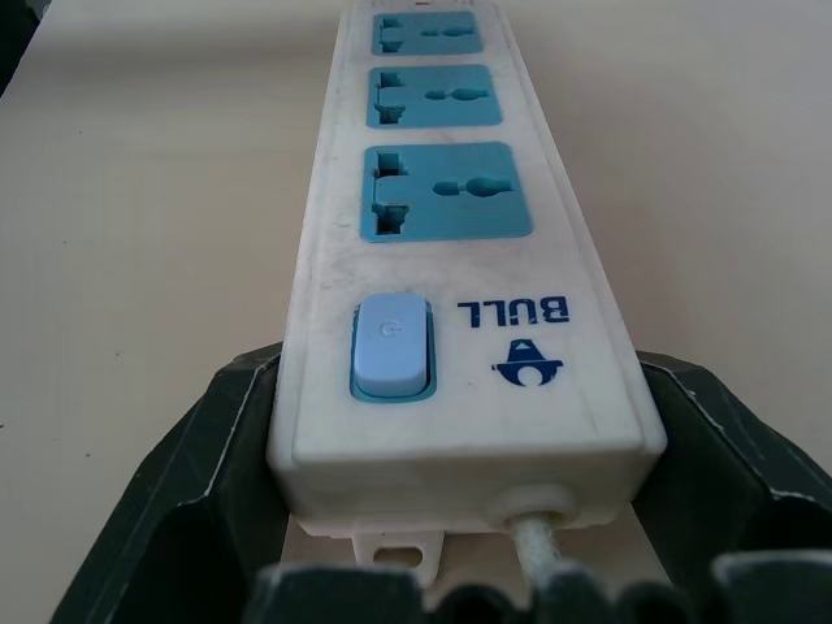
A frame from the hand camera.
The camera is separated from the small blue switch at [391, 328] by 0.075 m.
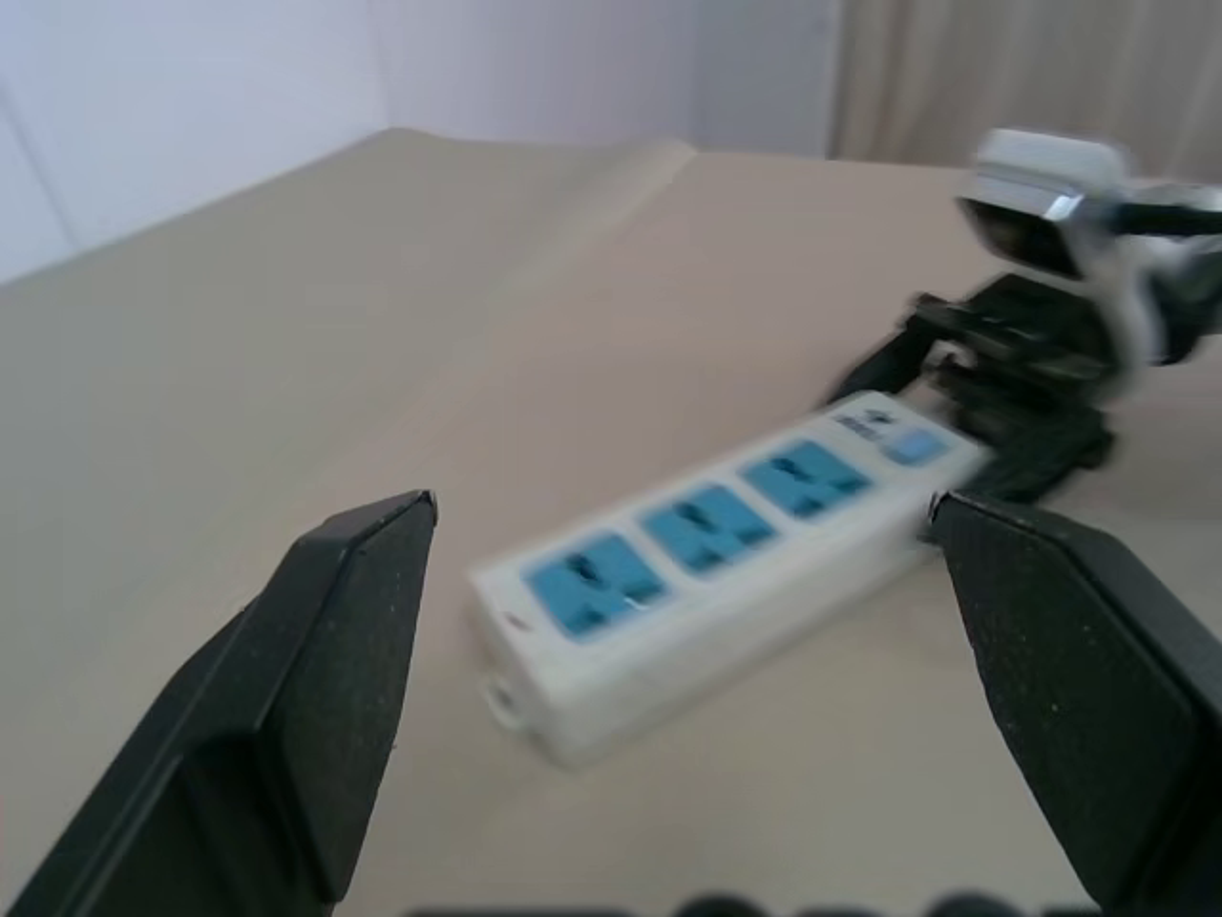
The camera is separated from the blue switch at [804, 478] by 0.271 m.
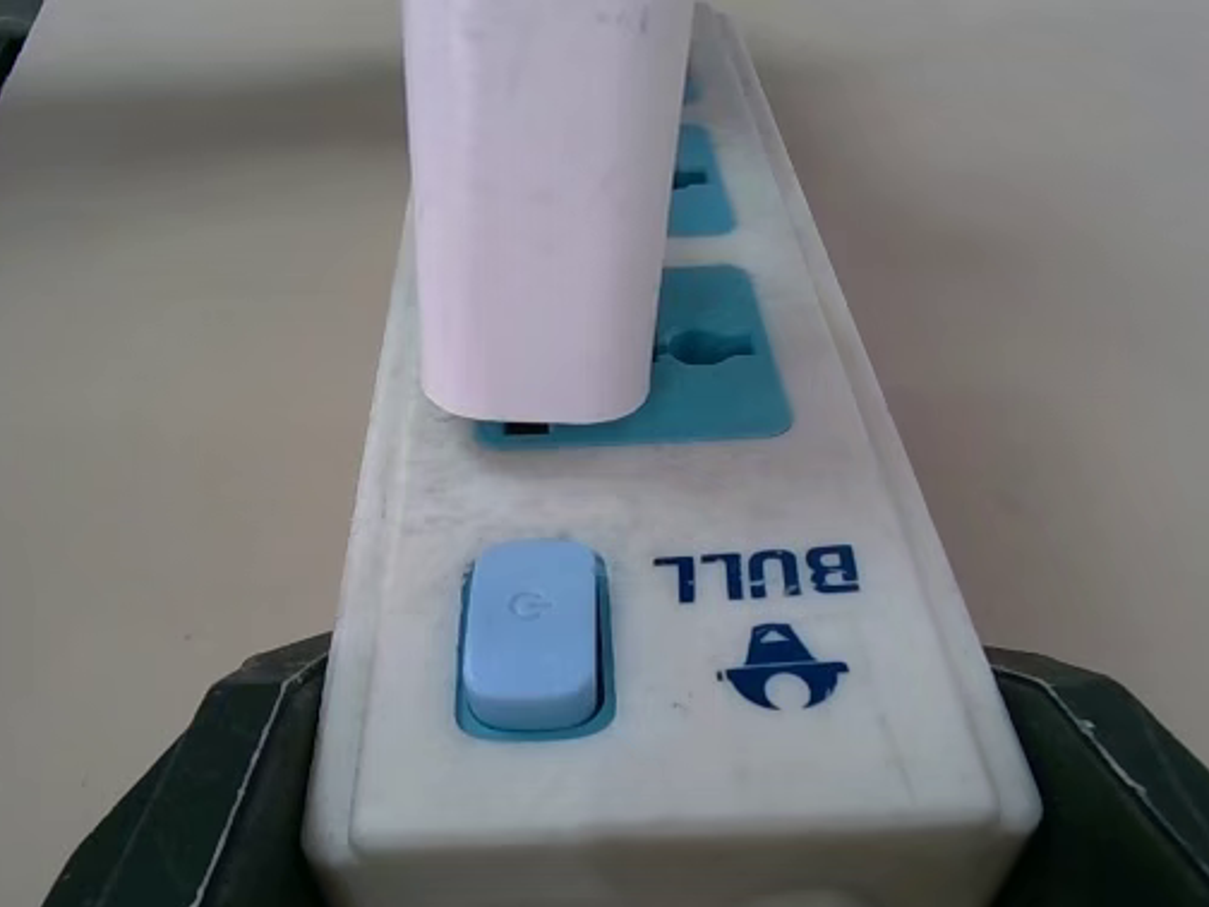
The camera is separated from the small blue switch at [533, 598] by 0.078 m.
